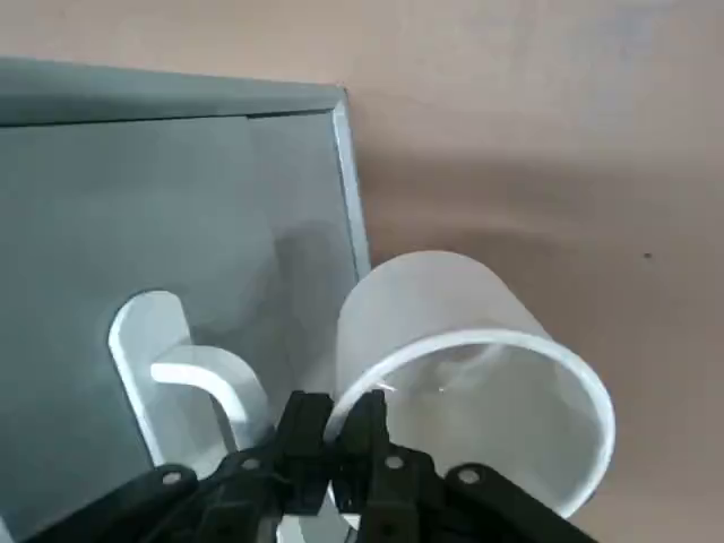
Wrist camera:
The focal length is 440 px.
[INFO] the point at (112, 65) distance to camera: 394 mm.
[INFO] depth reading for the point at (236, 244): 204 mm.
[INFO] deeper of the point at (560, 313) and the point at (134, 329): The point at (560, 313).
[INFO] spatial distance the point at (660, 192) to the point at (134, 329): 336 mm.
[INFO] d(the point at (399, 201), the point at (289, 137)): 122 mm.
